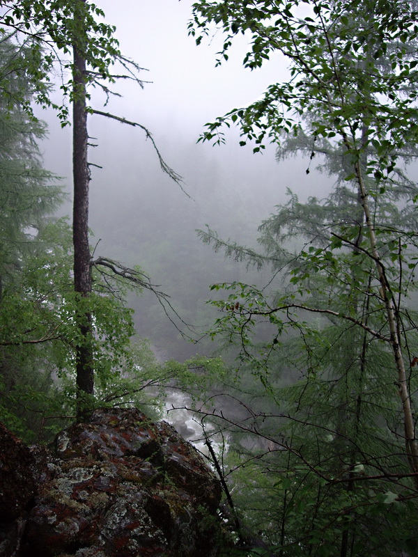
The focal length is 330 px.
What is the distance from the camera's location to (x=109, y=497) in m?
2.89

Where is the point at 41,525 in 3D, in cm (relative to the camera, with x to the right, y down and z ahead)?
(-128, 189, 250)

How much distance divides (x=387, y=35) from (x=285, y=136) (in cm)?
990

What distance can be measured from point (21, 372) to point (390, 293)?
9.81m

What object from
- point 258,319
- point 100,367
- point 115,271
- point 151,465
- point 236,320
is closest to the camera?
point 236,320

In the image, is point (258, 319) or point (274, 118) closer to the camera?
point (274, 118)

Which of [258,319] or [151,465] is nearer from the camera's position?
[151,465]

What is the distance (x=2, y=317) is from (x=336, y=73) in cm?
438

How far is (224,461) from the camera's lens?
10859 mm

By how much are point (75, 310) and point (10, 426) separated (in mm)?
1714

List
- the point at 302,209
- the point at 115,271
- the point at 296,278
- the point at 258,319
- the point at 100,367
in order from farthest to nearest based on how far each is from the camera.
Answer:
1. the point at 258,319
2. the point at 302,209
3. the point at 115,271
4. the point at 100,367
5. the point at 296,278

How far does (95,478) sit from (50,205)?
12473mm

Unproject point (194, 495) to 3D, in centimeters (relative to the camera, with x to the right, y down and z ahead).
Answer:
(-16, 227, 342)

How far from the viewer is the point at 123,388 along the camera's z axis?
6.57m

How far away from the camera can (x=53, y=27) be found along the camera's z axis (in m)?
3.63

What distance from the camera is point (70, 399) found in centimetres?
528

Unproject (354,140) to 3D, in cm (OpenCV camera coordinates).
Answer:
(101, -95, 225)

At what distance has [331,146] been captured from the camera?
10695 mm

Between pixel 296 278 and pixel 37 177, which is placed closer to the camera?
pixel 296 278

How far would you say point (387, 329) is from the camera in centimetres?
725

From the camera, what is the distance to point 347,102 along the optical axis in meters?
2.48

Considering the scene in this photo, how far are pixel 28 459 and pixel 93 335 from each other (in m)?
2.99

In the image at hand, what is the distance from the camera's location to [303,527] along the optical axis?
2.96 metres
